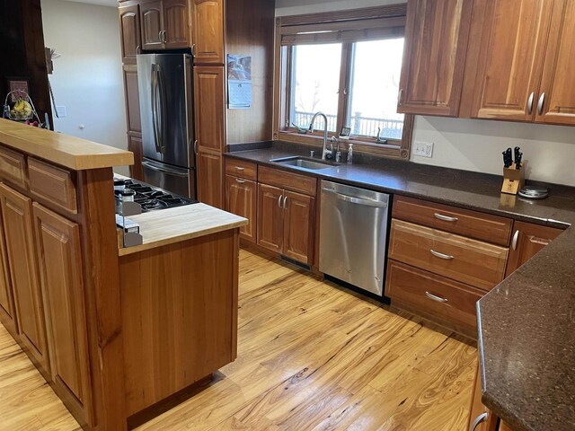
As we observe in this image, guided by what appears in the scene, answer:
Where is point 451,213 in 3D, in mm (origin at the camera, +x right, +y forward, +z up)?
(953, 2527, 13)

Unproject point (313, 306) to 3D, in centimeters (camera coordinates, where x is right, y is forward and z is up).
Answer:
(18, 302, -63)

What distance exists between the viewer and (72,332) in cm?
171

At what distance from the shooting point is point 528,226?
88.0 inches

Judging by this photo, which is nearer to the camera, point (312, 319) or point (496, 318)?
point (496, 318)

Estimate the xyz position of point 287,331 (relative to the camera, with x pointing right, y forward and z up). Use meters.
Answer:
(0.00, 2.70, -0.72)

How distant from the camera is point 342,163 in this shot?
358 cm

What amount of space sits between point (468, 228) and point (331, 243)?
3.37 ft

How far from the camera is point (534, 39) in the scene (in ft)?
7.53

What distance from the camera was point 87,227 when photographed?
146 centimetres

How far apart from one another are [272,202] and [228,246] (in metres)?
1.62

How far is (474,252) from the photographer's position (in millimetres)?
2475

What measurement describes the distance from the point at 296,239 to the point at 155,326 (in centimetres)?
179

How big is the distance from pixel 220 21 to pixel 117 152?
2.54 metres

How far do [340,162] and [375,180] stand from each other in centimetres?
73

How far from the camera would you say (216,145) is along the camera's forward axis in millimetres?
3918

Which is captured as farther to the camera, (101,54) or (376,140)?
(101,54)

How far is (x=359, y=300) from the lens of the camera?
3135 mm

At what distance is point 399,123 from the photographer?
342cm

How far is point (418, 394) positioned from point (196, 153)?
9.54ft

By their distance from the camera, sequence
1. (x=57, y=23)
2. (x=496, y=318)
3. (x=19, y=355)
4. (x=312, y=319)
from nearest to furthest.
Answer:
(x=496, y=318)
(x=19, y=355)
(x=312, y=319)
(x=57, y=23)

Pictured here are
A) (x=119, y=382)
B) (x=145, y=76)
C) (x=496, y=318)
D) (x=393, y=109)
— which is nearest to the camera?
(x=496, y=318)

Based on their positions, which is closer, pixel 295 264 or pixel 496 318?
pixel 496 318
